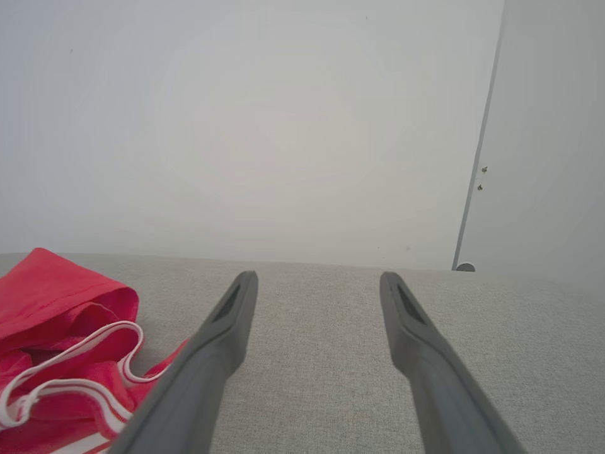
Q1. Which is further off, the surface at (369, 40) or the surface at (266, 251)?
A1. the surface at (266, 251)

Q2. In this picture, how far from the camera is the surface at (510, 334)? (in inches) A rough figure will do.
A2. 13 in

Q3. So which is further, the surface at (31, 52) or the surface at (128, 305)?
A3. the surface at (31, 52)

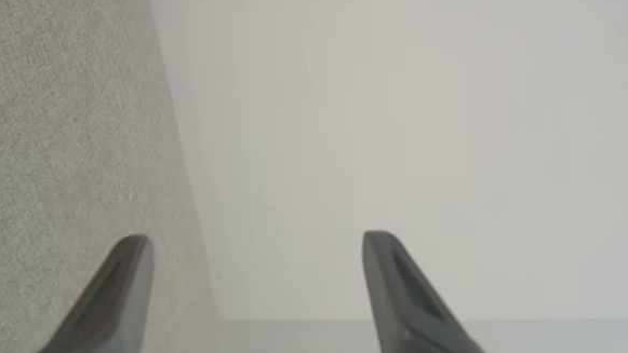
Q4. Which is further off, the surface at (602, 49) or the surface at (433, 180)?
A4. the surface at (433, 180)

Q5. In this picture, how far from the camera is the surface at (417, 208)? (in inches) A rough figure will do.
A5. 28 in

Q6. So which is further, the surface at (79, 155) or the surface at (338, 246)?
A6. the surface at (338, 246)

